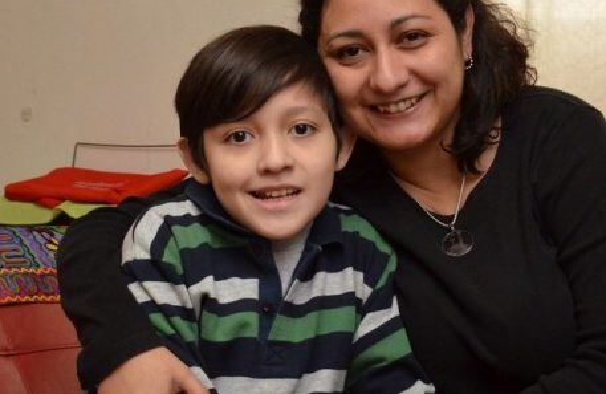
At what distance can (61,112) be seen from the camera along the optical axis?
335 cm

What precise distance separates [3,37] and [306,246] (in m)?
2.58

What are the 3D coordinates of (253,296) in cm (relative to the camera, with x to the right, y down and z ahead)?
(-6, 12, 115)

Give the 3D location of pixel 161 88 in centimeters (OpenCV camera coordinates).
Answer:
(-46, -35, 318)

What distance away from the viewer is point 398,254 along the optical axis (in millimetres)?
1306

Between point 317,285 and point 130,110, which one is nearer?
point 317,285

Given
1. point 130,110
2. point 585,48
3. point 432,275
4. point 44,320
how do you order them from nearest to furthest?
1. point 432,275
2. point 44,320
3. point 585,48
4. point 130,110

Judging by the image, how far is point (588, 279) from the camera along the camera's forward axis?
3.88ft

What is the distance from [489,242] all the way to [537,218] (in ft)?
0.22

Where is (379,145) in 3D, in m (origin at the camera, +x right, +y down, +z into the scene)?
(0.10, -0.07, 1.31)

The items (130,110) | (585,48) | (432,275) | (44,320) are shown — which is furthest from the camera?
(130,110)

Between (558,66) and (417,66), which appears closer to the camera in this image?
(417,66)

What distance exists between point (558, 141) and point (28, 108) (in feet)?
8.26

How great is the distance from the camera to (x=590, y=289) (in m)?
1.18

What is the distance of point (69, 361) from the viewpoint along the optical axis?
1.54 metres

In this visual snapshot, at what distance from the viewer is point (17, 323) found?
1518 millimetres

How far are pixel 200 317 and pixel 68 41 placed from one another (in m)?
2.40

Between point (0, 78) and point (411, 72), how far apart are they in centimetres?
255

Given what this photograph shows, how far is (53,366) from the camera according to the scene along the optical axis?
151 cm

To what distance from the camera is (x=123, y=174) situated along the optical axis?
2.87 m

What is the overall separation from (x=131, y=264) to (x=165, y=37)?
2111 mm

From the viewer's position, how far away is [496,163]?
1.30 metres

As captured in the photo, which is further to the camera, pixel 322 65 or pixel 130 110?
pixel 130 110
